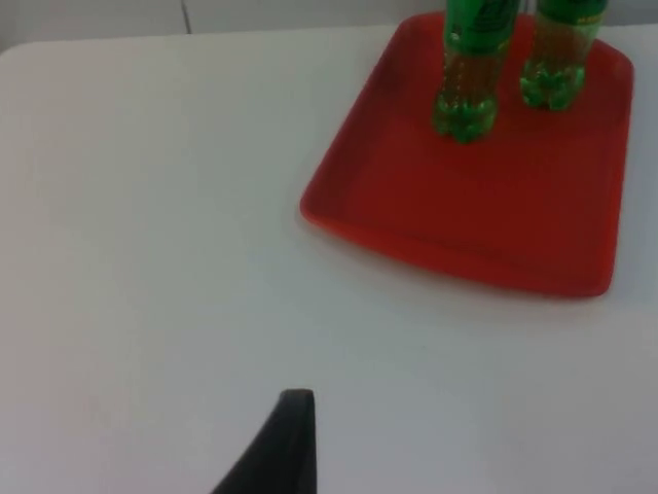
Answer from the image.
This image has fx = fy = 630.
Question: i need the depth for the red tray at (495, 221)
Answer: The photo places the red tray at (495, 221) at a depth of 21.2 inches.

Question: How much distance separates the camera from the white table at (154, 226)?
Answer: The scene depth at the white table at (154, 226) is 21.2 inches.

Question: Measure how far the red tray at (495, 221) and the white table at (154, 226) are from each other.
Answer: The real-world distance between the red tray at (495, 221) and the white table at (154, 226) is approximately 11.4 inches.

